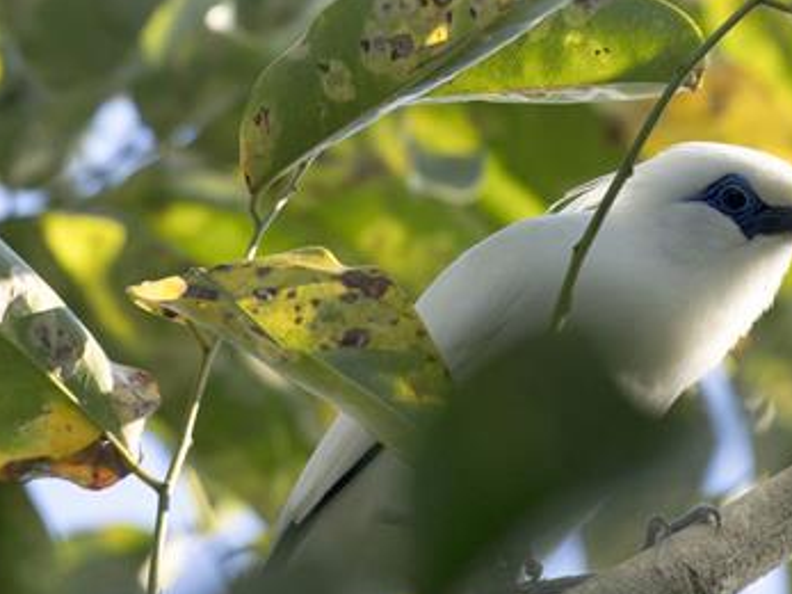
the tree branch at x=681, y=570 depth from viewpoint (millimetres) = 658
